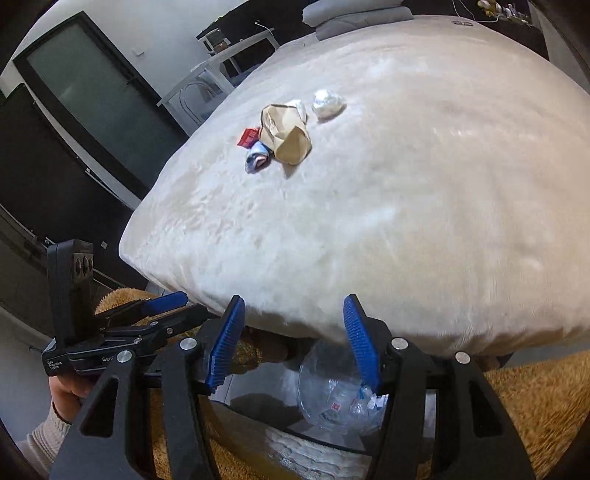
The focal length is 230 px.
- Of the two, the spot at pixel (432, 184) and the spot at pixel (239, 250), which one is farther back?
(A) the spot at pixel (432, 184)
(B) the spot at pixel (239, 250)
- (B)
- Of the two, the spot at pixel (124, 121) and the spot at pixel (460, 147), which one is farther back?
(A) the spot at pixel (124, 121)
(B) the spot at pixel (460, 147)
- (A)
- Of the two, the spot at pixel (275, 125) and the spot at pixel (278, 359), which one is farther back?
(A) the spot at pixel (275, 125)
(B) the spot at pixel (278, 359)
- (B)
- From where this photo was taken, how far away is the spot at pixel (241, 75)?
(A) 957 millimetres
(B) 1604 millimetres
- (B)
